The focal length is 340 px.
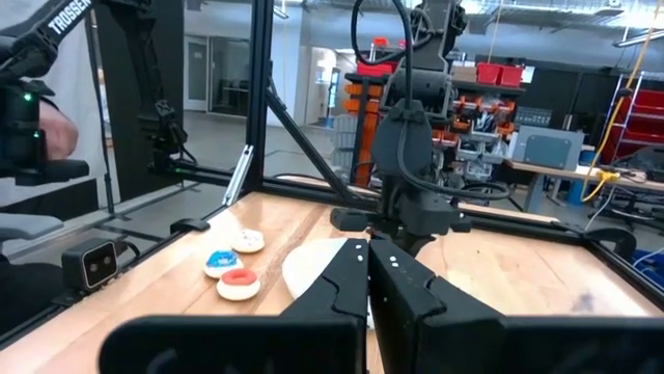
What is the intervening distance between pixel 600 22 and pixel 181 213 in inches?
197.10

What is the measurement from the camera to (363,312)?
6.0cm

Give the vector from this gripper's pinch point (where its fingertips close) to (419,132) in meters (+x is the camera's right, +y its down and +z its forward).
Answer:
(0.076, -0.075, 0.228)

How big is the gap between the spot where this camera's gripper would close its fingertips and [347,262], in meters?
0.027

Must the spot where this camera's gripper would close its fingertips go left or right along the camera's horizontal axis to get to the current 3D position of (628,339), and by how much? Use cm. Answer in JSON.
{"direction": "right", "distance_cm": 2.1}

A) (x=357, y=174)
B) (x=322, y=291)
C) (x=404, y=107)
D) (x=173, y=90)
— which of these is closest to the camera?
(x=322, y=291)

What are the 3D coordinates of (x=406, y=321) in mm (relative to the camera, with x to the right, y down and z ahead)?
(14, 26, 66)

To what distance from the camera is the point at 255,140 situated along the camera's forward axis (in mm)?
752

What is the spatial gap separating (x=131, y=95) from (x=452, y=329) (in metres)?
3.124

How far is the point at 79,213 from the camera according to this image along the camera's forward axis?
2315mm

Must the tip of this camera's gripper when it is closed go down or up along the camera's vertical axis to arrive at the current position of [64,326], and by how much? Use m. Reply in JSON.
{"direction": "down", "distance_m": 0.117}

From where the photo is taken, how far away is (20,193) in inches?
76.44

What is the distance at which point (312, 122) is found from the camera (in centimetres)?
475.2

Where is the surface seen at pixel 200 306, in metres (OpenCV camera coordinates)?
(-0.150, 0.134, 0.377)

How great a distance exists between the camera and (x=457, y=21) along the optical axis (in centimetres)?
46.8

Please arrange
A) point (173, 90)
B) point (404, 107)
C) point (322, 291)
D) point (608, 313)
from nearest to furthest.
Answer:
point (322, 291), point (404, 107), point (608, 313), point (173, 90)

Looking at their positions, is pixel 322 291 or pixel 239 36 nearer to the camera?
pixel 322 291

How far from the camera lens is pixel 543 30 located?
4078 millimetres

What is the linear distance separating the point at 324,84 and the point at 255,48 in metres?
4.128

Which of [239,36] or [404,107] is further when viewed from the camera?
[239,36]

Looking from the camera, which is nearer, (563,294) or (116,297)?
(116,297)

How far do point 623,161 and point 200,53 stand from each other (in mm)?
5042

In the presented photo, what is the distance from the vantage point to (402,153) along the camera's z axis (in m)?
0.337

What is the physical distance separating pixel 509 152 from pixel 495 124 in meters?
0.211

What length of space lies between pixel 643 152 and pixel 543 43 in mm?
1811

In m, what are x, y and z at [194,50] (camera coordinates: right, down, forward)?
(-1.922, -1.902, 4.600)

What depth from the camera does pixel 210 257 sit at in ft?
1.476
